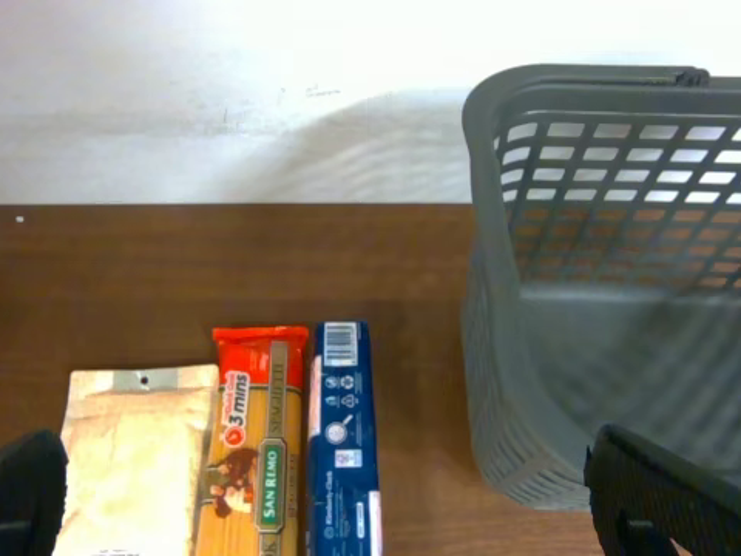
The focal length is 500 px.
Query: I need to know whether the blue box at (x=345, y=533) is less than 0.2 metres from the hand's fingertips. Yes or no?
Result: No.
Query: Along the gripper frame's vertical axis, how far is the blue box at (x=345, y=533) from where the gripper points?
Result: 0.272 metres down.
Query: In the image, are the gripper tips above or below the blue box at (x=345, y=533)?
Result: Above.
